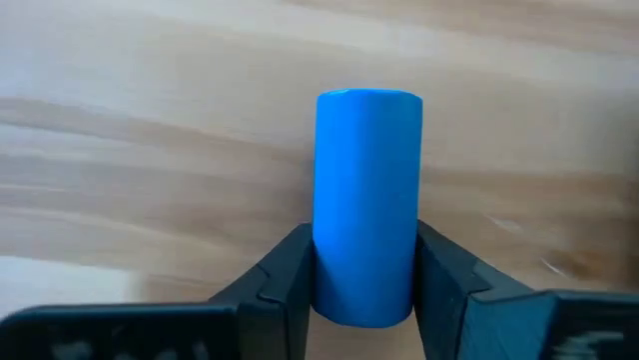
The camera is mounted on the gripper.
how far away is pixel (x=312, y=336) from pixel (x=610, y=288)
(A) 11.5 centimetres
(B) 44.5 centimetres
(C) 22.6 centimetres
(A) 11.5 centimetres
How far does pixel (x=610, y=288) lie from the point of view of this shot?
(A) 12.2 centimetres
(B) 25.6 centimetres
(A) 12.2 centimetres
How far does the camera sit from pixel (x=72, y=253)?
(A) 3.8 centimetres
(B) 11.2 centimetres
(C) 7.9 centimetres
(D) 5.5 centimetres
(B) 11.2 centimetres
How far does the camera sit from pixel (x=513, y=93)?
(A) 39.3 centimetres
(B) 21.6 centimetres
(C) 11.8 centimetres
(C) 11.8 centimetres
what is distance of pixel (x=312, y=336) to the camera
(A) 11.8 centimetres
(B) 6.3 centimetres
(A) 11.8 centimetres
